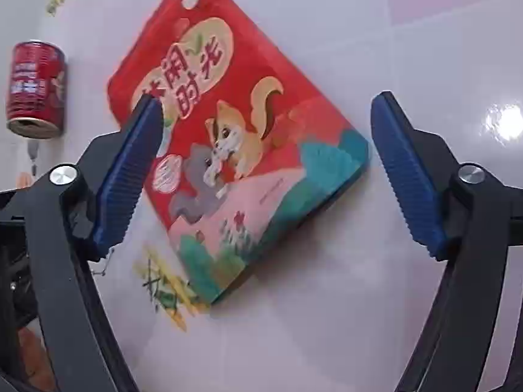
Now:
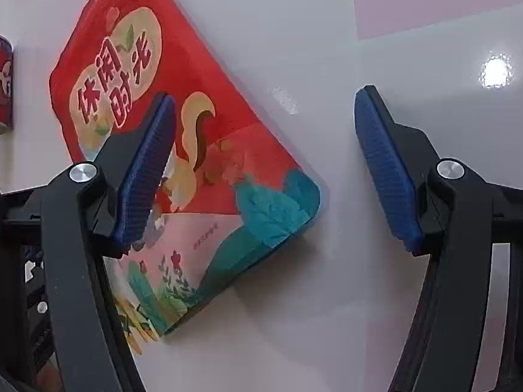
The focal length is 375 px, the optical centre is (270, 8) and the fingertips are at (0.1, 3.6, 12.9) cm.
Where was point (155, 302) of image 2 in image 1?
[211, 267]
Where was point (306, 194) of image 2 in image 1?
[358, 147]
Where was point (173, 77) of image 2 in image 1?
[245, 68]
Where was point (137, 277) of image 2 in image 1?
[191, 248]
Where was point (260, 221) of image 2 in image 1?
[320, 171]
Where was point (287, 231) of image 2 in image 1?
[343, 178]
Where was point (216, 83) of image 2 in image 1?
[283, 68]
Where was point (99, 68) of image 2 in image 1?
[165, 70]
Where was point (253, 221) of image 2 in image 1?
[315, 172]
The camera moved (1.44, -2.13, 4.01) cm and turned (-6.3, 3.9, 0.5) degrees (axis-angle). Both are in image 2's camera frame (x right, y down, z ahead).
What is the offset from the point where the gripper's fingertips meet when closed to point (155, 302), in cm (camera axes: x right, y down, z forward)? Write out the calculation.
Same point in image 1: (211, 267)
Lens distortion: too large to triangulate
Estimated depth ≈ 12.5 cm
Right of the camera ≈ -5.2 cm
Down from the camera ≈ 13.3 cm
From the fingertips = (right, down, depth) - fingertips = (-5.2, 13.3, 12.5) - (0.1, 3.6, 12.9) = (-5.3, 9.7, -0.4) cm
Between the fingers? no
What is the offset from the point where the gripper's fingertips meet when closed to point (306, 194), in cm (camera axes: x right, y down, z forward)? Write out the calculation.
Same point in image 1: (358, 147)
Lens distortion: too large to triangulate
Estimated depth ≈ 11.8 cm
Right of the camera ≈ 1.3 cm
Down from the camera ≈ 6.5 cm
From the fingertips = (right, down, depth) - fingertips = (1.3, 6.5, 11.8) - (0.1, 3.6, 12.9) = (1.2, 2.9, -1.1) cm
Between the fingers? no
